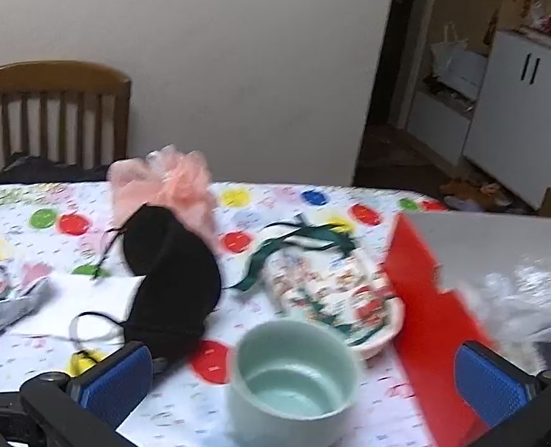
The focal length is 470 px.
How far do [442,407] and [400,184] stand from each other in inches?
92.95

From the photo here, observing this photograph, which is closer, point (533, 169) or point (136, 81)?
point (136, 81)

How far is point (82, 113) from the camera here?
1131 mm

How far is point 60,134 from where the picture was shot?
3.768 ft

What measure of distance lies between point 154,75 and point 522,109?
1899 millimetres

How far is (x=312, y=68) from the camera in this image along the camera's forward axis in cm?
131.3

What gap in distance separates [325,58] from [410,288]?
1059mm

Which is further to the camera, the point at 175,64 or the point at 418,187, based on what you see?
the point at 418,187

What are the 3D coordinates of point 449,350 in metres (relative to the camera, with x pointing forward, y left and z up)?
(0.323, -0.128, -0.094)

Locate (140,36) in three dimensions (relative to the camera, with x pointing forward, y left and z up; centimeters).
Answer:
(111.7, 35.2, 48.1)

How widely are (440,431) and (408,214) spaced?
0.200 meters

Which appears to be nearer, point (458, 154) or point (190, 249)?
point (190, 249)

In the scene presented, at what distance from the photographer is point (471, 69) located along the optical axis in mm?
2661

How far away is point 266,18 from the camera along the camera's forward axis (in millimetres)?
1193

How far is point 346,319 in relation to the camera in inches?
17.13

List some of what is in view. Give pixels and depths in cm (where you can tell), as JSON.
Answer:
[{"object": "Christmas-print dish", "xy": [344, 302], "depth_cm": 45.2}, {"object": "open red box", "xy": [442, 311], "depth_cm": 34.0}, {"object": "green mug", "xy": [293, 390], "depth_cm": 33.9}, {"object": "wooden chair", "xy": [50, 116], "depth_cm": 113.2}, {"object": "pink mesh puff", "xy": [167, 185]}, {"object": "black fabric face mask", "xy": [173, 289], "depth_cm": 35.3}]

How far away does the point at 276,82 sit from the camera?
130.6cm

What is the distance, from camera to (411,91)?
10.157 feet
